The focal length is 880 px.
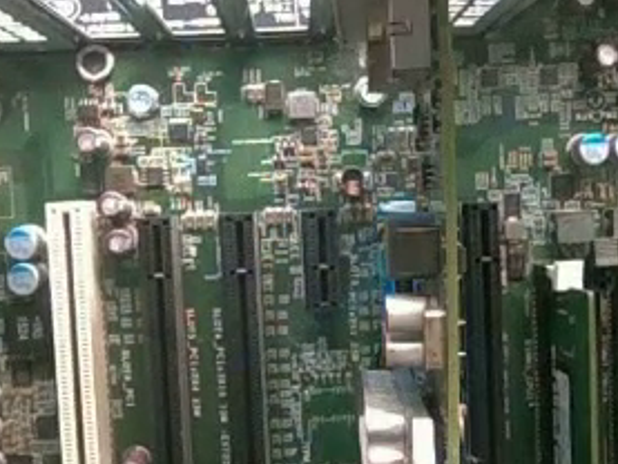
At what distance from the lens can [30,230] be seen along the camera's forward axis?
222 millimetres

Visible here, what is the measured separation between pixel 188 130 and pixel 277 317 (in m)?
0.053

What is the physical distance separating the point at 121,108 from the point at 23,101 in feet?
0.081

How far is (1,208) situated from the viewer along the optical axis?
8.96 inches

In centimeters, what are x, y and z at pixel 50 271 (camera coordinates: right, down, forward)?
(-6.5, 1.0, 22.6)

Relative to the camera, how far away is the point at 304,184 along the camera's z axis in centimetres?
22.9

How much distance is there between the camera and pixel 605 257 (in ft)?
0.691

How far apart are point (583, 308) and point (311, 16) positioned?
9.3cm

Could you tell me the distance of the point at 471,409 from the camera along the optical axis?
0.746ft

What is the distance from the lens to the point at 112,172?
8.90 inches

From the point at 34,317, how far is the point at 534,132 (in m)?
0.137

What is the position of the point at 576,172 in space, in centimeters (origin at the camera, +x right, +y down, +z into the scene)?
(7.1, -1.6, 22.9)

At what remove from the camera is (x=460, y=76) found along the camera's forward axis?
8.95 inches

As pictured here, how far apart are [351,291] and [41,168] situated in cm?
8.5

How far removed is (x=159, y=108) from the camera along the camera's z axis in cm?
22.8

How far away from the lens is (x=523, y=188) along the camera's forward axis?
229 mm

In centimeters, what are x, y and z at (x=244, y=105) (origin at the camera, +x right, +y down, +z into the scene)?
(-1.6, -3.2, 22.8)

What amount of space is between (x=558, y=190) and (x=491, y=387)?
0.054 meters
